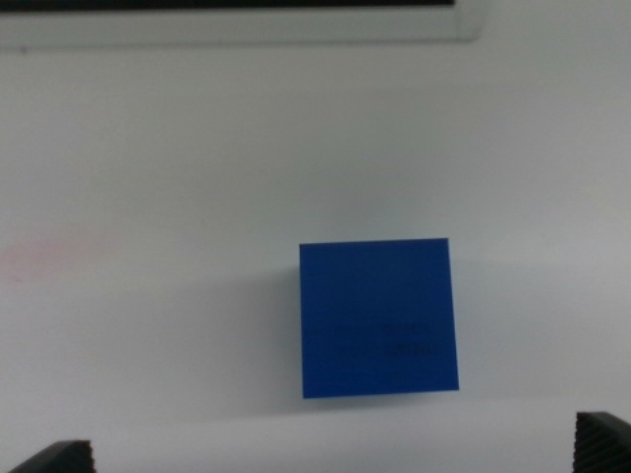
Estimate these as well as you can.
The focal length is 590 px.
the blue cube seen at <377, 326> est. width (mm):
50
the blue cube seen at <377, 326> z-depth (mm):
196
